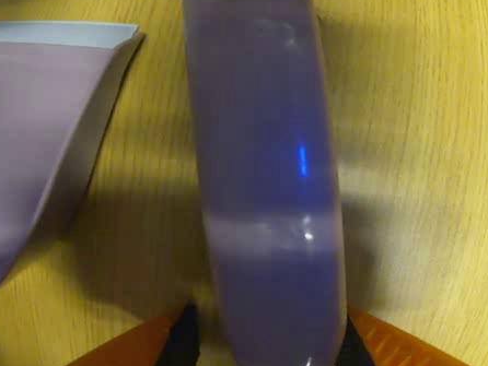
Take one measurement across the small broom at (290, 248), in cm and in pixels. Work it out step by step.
Real size ≈ 4.0 cm
Endpoints: (209, 259), (342, 242)
Size in pixels = √((342 − 209)² + (259 − 242)²) = 134 px
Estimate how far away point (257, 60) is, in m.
0.092
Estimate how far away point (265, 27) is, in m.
0.091
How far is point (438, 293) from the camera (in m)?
0.133
